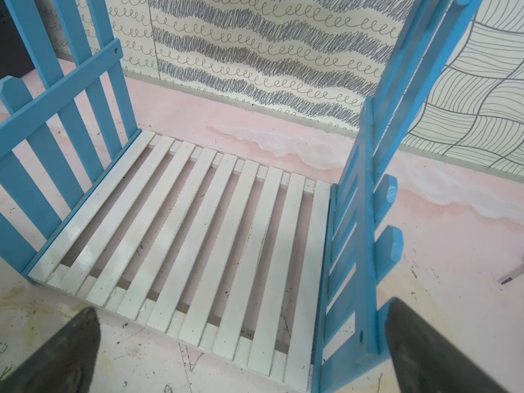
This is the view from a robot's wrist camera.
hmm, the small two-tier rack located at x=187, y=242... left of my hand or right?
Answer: Left
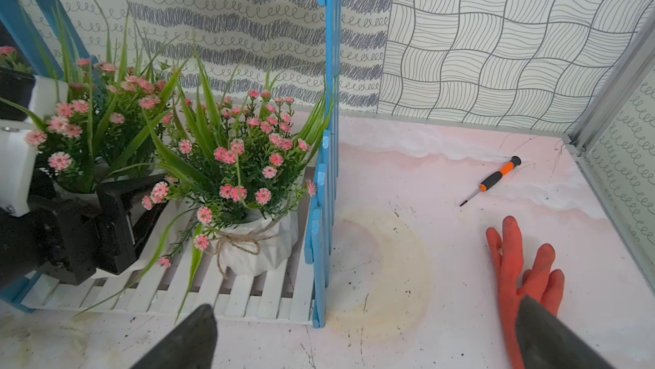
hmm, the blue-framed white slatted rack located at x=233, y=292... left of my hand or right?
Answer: Left
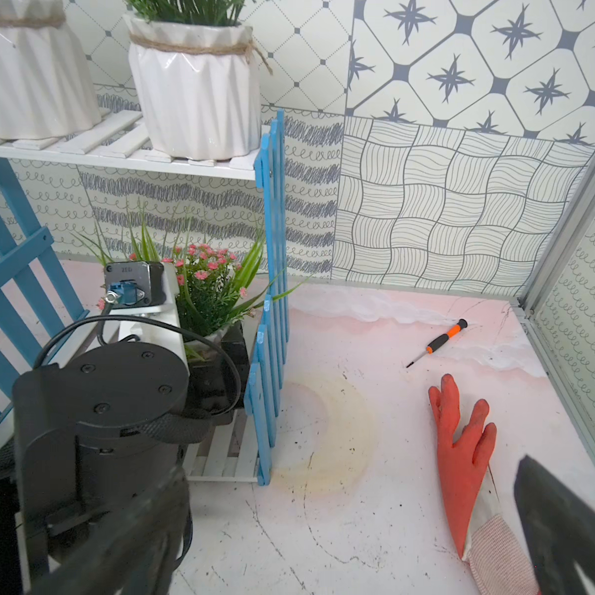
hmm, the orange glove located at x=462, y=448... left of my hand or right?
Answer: Right
